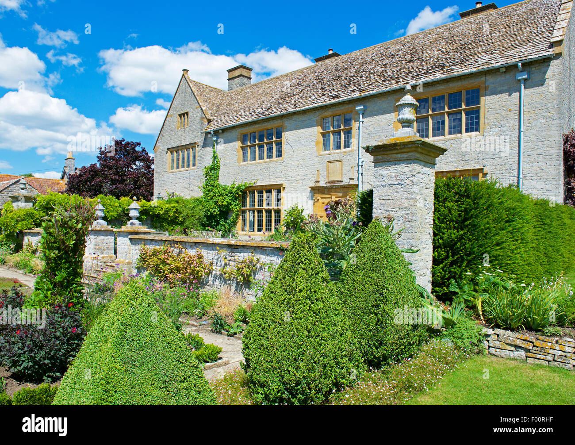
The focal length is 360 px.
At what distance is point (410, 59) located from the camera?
1401 centimetres

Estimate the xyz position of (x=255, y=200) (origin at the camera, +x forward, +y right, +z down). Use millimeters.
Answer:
(17906, -1594, -1088)

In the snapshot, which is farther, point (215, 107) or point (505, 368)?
point (215, 107)

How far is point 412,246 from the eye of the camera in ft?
18.4

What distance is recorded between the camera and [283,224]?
640 inches

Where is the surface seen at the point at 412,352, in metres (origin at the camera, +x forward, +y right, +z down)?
(4.72, 1.64, 1.71)

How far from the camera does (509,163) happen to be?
1096 centimetres

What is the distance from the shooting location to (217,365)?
5.24 metres

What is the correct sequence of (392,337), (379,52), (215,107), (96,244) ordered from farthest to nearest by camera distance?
(215,107), (379,52), (96,244), (392,337)

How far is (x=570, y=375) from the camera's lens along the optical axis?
4.64m

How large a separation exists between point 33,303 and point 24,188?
19.6 metres

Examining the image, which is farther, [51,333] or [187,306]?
[187,306]

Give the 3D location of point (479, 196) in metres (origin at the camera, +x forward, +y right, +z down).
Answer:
(6.34, 3.38, -0.46)

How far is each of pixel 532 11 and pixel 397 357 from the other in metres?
14.2

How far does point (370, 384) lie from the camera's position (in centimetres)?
402

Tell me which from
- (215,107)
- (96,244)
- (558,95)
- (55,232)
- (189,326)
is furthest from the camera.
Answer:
(215,107)

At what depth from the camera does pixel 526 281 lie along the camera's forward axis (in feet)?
24.9

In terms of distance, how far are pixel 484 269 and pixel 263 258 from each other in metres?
4.31

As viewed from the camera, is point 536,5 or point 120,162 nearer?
point 536,5

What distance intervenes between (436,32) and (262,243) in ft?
42.1

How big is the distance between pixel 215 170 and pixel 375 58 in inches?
382

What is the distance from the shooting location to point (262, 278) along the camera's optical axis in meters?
7.83

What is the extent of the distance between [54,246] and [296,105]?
12799 millimetres
